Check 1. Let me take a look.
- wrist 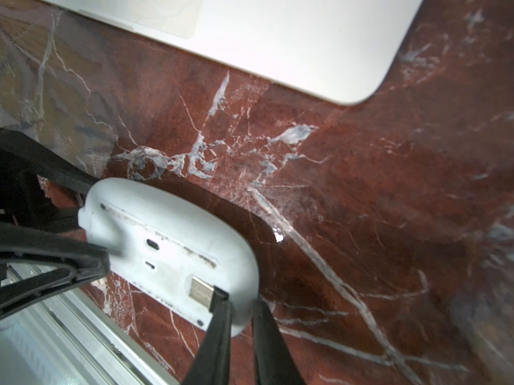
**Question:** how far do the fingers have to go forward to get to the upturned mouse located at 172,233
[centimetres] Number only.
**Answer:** 2.0

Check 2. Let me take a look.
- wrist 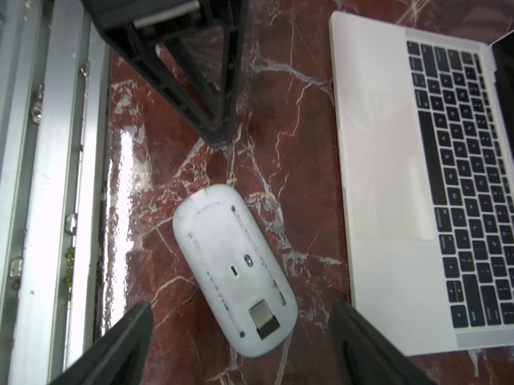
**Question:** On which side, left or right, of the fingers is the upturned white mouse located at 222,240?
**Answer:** left

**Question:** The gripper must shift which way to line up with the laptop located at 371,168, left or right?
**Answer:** right

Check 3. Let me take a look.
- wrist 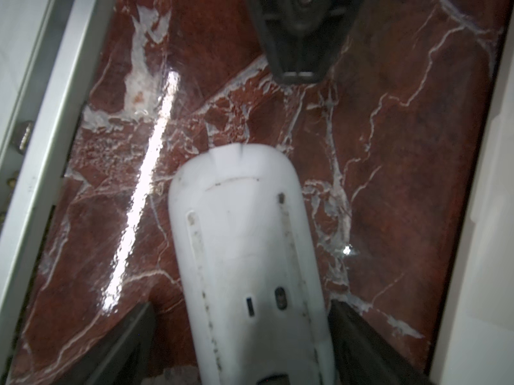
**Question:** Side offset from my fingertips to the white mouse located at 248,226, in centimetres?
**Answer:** 0.2 to the right

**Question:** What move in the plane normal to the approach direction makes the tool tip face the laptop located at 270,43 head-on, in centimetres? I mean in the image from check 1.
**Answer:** 1.1 to the right / 9.8 up

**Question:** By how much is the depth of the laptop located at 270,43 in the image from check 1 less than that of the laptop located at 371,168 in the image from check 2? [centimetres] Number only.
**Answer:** 11.1

